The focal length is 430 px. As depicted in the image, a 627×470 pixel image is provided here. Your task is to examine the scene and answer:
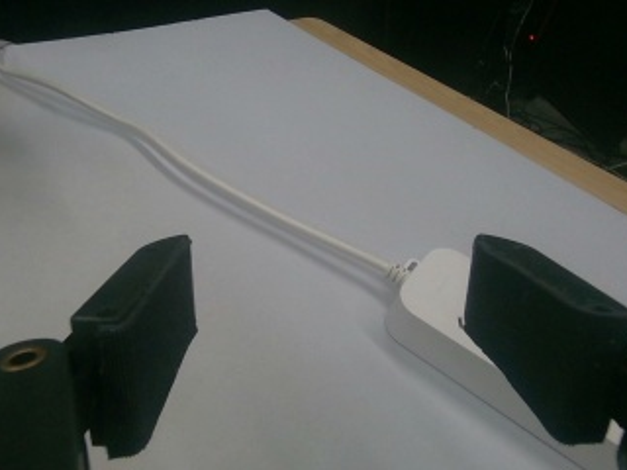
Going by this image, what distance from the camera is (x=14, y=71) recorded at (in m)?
0.413

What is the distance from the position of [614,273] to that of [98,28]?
0.655 meters

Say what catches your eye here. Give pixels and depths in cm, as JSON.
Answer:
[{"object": "power strip", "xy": [437, 302], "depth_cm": 25.5}]

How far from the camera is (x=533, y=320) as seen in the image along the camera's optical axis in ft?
0.269

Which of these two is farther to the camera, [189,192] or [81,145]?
[81,145]

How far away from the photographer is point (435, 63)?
196.6cm

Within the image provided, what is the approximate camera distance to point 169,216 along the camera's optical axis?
1.035ft

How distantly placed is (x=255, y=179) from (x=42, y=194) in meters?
0.167

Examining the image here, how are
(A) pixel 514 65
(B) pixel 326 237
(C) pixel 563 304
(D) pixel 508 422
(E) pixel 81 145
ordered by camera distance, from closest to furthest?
(C) pixel 563 304 → (D) pixel 508 422 → (B) pixel 326 237 → (E) pixel 81 145 → (A) pixel 514 65

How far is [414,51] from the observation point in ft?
6.347

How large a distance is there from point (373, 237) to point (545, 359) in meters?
0.254

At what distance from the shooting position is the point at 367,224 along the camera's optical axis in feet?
1.125

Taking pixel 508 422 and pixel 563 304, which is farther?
pixel 508 422

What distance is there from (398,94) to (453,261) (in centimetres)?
29.8

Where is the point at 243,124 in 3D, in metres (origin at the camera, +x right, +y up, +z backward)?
(-0.070, 0.110, -0.421)

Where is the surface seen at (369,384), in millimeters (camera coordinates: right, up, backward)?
(31, -86, -245)

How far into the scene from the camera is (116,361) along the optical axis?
0.063 meters

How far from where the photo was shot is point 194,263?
0.944ft
